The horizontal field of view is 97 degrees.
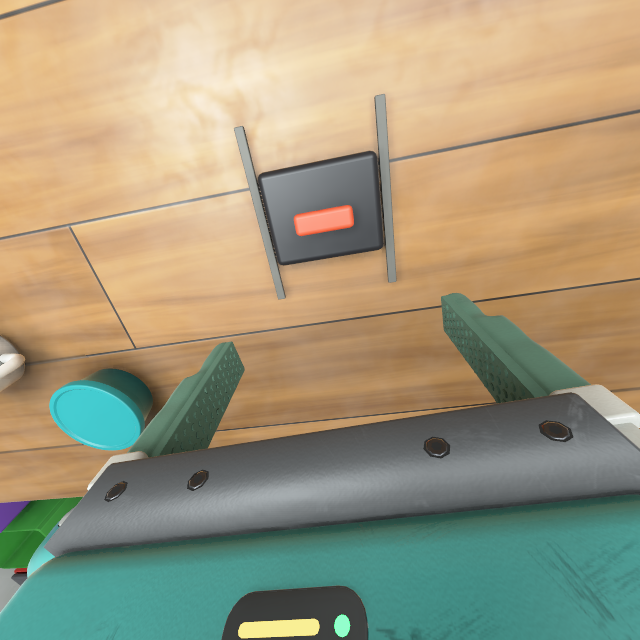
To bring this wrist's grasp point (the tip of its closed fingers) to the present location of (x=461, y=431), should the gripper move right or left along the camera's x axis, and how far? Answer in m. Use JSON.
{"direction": "right", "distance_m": 0.020}

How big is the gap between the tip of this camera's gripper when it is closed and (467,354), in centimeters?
6.4

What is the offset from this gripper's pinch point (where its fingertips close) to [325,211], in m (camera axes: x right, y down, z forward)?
(-0.004, -0.097, 0.081)

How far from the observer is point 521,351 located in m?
0.089

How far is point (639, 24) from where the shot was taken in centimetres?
19.3

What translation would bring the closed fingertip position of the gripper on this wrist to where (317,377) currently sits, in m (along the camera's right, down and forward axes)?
(-0.011, 0.060, 0.185)

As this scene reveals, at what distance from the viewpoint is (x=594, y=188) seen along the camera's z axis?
238mm

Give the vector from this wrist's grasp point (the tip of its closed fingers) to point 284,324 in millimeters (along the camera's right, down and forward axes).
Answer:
(-47, -3, 155)

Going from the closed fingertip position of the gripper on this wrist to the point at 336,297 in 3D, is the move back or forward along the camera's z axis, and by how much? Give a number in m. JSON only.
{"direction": "forward", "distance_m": 0.139}

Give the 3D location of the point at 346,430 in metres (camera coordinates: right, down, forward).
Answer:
(0.006, 0.025, 0.063)

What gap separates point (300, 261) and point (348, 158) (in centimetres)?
9.2

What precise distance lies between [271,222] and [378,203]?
0.304ft

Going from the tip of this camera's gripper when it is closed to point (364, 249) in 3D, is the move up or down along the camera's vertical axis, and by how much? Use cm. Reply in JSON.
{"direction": "up", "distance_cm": 7.2}

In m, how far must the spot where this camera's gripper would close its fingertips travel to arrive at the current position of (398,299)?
0.158

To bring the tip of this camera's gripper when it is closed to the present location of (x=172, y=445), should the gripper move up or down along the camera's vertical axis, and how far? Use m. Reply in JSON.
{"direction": "down", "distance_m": 0.035}

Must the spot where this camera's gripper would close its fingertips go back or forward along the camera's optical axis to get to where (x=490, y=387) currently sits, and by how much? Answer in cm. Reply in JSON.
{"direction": "back", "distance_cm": 5.2}

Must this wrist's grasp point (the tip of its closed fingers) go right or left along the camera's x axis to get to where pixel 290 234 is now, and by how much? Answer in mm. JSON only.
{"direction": "left", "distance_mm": 34}

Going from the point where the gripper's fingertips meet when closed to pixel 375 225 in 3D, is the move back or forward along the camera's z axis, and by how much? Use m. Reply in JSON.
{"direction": "forward", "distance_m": 0.093}

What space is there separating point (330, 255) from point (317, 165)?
2.88 inches

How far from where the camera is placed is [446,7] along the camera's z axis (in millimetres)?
193
